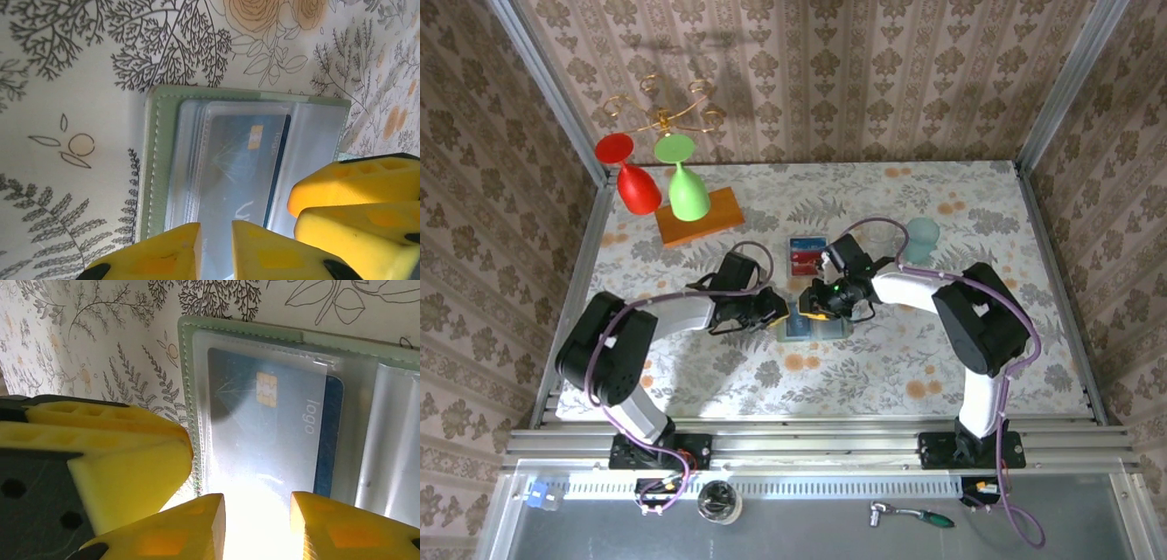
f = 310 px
Q: So how far away from us is the blue credit card at pixel <264, 417> in this picture, in centimeters? No need to be exact.
A: 12 cm
